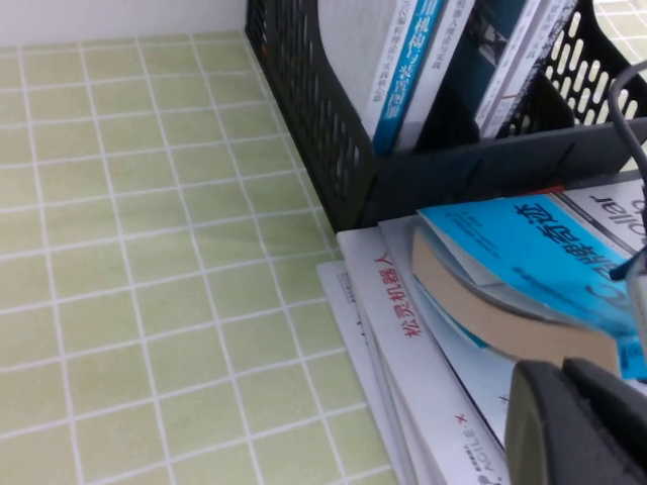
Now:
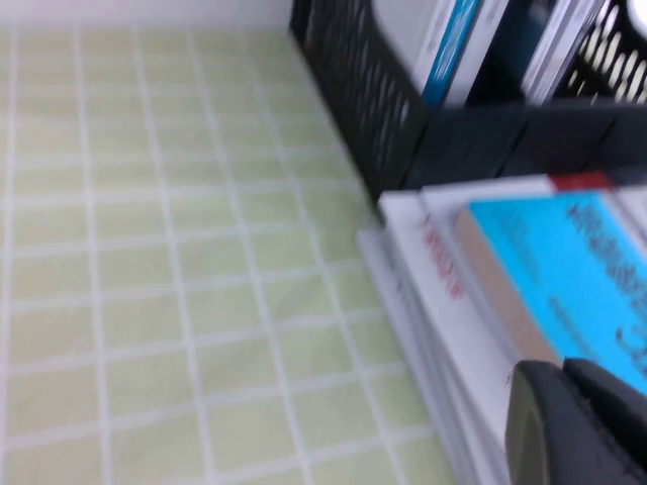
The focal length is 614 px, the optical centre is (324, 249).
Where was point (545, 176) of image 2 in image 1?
[503, 198]
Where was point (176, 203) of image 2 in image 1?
[134, 248]
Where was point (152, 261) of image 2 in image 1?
[113, 315]
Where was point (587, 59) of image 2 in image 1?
[548, 58]
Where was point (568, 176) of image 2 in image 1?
[527, 193]
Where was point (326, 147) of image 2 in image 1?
[284, 169]
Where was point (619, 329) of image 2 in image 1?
hidden
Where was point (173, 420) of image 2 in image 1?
out of view
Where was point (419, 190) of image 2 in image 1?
[375, 226]
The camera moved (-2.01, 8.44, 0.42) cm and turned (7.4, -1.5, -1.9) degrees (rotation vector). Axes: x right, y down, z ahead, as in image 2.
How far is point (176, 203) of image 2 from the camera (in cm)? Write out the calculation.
Match in image 1: (134, 248)
Lens distortion: small
With the camera's turn undone = (134, 248) rotated by (-7.4, 1.5, 1.9) degrees = (149, 321)
Disparity in y = 321 - 203 = 118 px
Pixels from centre = 321 - 249 = 72 px
Depth = (focal length * move down - pixels from centre * move ahead) / disparity = (614 * 8.44 - 72 * 0.42) / 118 = (5182.16 - 30.24) / 118 = 5151.92 / 118 = 43.7 cm
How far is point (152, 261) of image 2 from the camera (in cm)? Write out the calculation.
Match in image 1: (113, 315)
Lens distortion: small
With the camera's turn undone = (113, 315) rotated by (-7.4, 1.5, 1.9) degrees = (123, 389)
Disparity in y = 389 - 261 = 128 px
Pixels from centre = 389 - 249 = 140 px
Depth = (focal length * move down - pixels from centre * move ahead) / disparity = (614 * 8.44 - 140 * 0.42) / 128 = (5182.16 - 58.8) / 128 = 5123.36 / 128 = 40.0 cm
